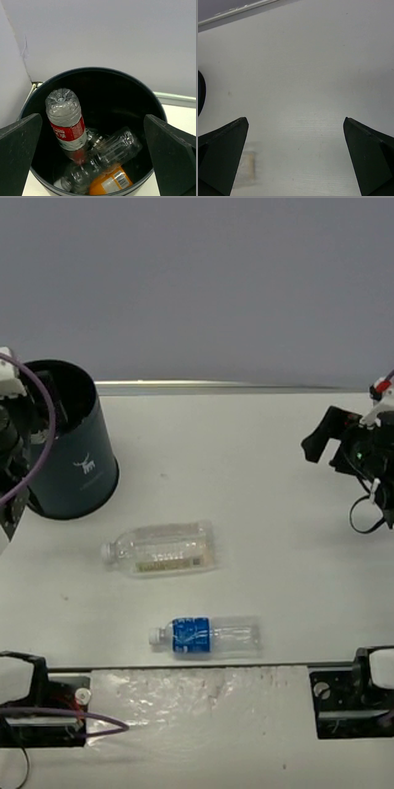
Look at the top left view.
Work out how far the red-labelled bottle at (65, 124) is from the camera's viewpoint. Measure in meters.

0.30

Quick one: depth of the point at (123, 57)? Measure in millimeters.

547

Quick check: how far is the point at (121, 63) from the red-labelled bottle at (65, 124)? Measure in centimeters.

34

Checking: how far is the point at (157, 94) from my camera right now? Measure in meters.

0.64

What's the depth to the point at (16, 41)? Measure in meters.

0.56

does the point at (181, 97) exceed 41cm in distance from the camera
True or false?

true

